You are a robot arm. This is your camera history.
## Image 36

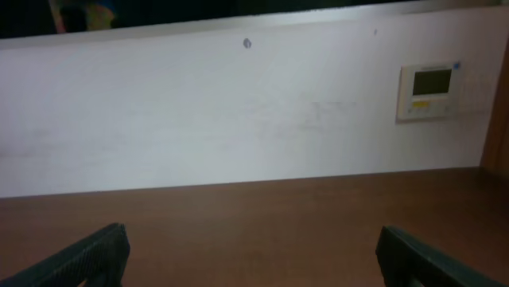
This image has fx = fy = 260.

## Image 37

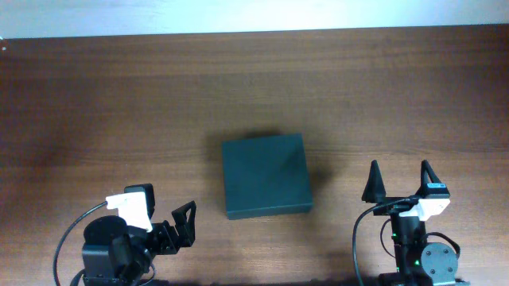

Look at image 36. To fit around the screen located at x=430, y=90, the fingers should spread 0.051 m.
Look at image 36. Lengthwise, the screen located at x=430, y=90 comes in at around 0.079 m.
